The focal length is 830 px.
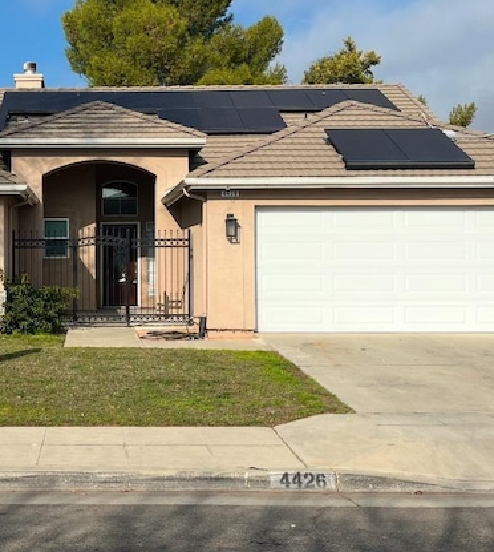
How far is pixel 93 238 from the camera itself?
59.0 ft

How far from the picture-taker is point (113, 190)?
20990mm

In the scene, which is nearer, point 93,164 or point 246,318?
point 246,318

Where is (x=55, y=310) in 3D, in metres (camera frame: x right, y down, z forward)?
(-3.71, 0.67, 15.92)

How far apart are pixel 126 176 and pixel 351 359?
9.83 m

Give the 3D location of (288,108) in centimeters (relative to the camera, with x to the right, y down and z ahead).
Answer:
(115, -463, 2299)

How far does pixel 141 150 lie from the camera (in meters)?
18.6

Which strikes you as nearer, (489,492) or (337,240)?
(489,492)

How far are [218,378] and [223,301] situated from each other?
174 inches

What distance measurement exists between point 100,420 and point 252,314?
7216 millimetres

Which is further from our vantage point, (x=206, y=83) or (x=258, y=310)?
(x=206, y=83)

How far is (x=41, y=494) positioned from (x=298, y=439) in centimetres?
272

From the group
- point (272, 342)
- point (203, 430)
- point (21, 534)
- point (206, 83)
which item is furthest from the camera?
point (206, 83)

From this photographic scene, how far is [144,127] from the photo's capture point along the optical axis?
1839cm

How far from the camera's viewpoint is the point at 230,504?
6.80 meters

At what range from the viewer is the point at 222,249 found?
1577 centimetres

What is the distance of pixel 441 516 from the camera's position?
6.64 meters

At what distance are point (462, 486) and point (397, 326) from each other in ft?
29.7

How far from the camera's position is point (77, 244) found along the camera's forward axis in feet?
59.5

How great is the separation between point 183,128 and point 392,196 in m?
5.07

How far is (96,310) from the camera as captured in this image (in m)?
19.7

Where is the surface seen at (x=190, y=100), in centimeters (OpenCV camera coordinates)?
(-159, -496, 2330)

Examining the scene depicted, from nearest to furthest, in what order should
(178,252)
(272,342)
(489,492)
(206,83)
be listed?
(489,492)
(272,342)
(178,252)
(206,83)
